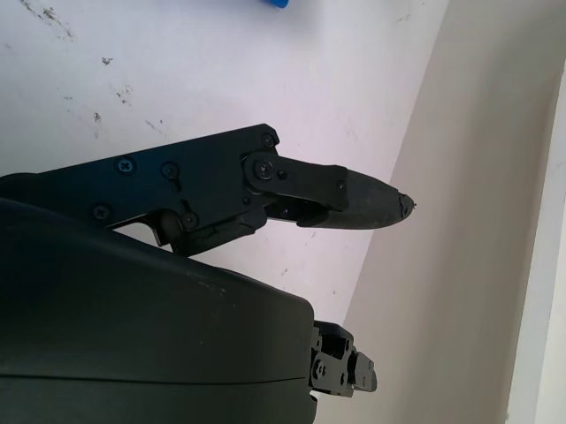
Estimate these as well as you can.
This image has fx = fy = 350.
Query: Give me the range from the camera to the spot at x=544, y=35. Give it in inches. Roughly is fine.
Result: I'd estimate 23 in.
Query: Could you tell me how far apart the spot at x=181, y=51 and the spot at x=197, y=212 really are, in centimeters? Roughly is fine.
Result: Roughly 19 cm in a straight line.
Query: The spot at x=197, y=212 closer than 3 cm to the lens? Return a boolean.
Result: False
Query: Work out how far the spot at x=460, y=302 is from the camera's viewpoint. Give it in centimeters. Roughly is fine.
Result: The depth is 50 cm.
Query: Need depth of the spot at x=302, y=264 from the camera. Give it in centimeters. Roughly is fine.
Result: Around 42 cm.
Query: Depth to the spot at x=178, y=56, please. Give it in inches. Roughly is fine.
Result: The camera is 9 in from the spot at x=178, y=56.
